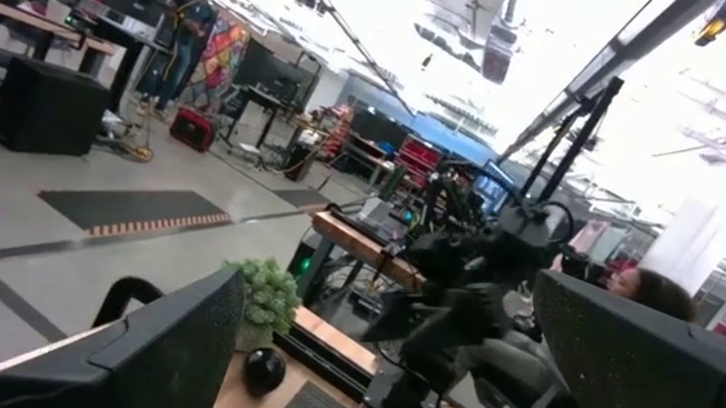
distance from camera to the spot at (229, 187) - 4.49 m
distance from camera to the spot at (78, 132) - 3.19 m
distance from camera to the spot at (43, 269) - 1.91 m
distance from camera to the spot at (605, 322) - 0.08 m
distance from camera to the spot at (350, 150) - 5.56 m
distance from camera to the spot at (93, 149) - 3.61 m
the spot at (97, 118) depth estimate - 3.30 m
